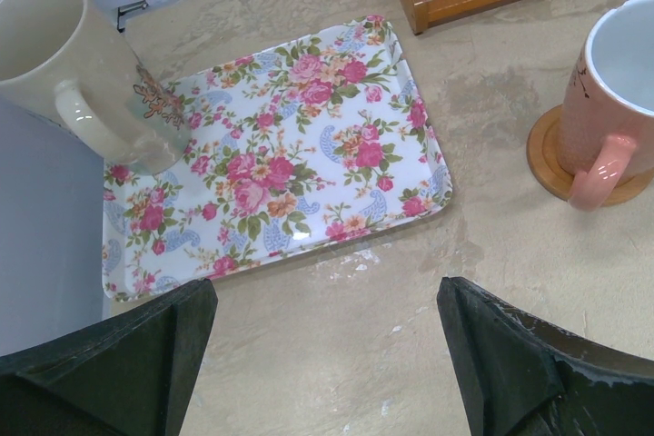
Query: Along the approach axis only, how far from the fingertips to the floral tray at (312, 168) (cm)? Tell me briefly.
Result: About 17.9 cm along the axis.
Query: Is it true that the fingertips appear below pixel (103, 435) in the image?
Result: No.
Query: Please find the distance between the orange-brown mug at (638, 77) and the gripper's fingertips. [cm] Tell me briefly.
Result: Approximately 24.7 cm.
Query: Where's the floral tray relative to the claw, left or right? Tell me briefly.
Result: That's left.
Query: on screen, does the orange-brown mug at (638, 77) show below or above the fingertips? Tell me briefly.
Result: The orange-brown mug at (638, 77) appears above the fingertips in the image.
